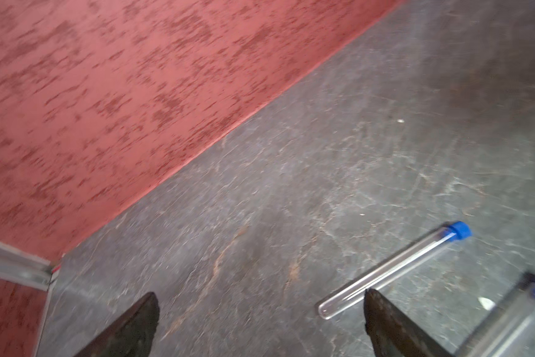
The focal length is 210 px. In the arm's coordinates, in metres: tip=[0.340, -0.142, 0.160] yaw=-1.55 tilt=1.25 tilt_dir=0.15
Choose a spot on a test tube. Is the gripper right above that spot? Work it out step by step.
Test tube: pixel (430, 245)
Spot straight below the gripper: (321, 348)
Gap right in the picture ~ 0.124 m
Gap up in the picture ~ 0.070 m
Picture right, in the arm's axes = (cos(yaw), sin(yaw)) = (cos(-1.55), sin(-1.55)) = (0.021, -1.000)
Picture up, in the arm's axes = (-sin(yaw), cos(yaw)) = (1.000, 0.021)
Move = gap right * picture right + gap up * picture up = 0.124 * (0.021, -1.000) + 0.070 * (1.000, 0.021) = (0.073, -0.123) m
Target = tip + move = (0.340, -0.142) + (0.073, -0.123) = (0.413, -0.265) m
Distance to move = sqrt(0.073**2 + (-0.123)**2) = 0.143 m
Lined up (within 0.02 m)? 0.143 >= 0.02, so no
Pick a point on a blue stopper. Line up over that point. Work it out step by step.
Blue stopper: pixel (458, 228)
Spot straight below the gripper: (321, 348)
Gap right in the picture ~ 0.153 m
Gap up in the picture ~ 0.079 m
Picture right, in the arm's axes = (cos(yaw), sin(yaw)) = (cos(-1.55), sin(-1.55)) = (0.021, -1.000)
Picture up, in the arm's axes = (-sin(yaw), cos(yaw)) = (1.000, 0.021)
Move = gap right * picture right + gap up * picture up = 0.153 * (0.021, -1.000) + 0.079 * (1.000, 0.021) = (0.082, -0.151) m
Target = tip + move = (0.340, -0.142) + (0.082, -0.151) = (0.422, -0.293) m
Distance to move = sqrt(0.082**2 + (-0.151)**2) = 0.172 m
Lined up to begin with (within 0.02 m)? 0.172 >= 0.02, so no
